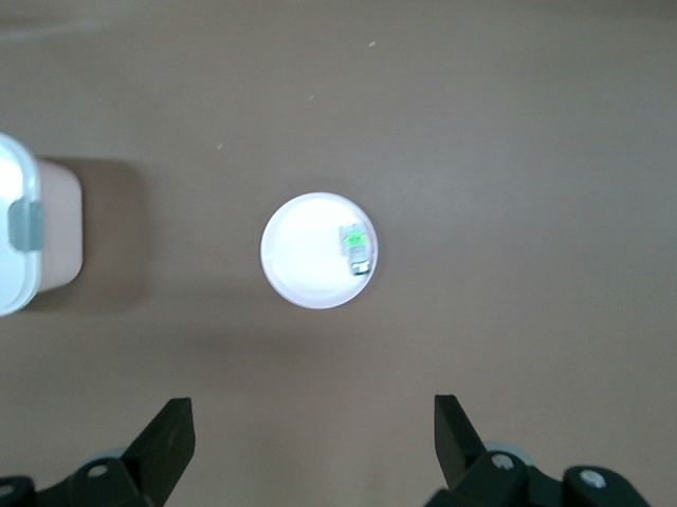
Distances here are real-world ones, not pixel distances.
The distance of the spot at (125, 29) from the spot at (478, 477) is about 31.3 inches.
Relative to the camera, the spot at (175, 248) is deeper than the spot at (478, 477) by 22.7 inches.
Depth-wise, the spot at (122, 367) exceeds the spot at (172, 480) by 22.1 inches.
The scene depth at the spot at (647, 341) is 26.4 inches.
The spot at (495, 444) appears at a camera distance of 27.0 inches.
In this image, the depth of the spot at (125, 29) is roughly 25.8 inches.
